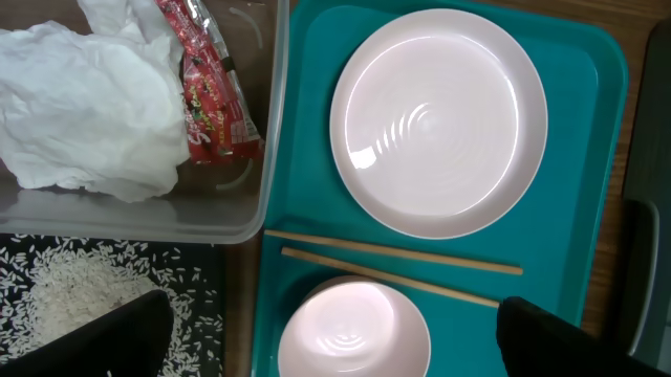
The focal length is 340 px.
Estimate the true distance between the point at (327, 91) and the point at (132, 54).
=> Roughly 145 millimeters.
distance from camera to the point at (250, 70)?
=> Roughly 279 millimeters.
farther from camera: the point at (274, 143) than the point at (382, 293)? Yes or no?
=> No.
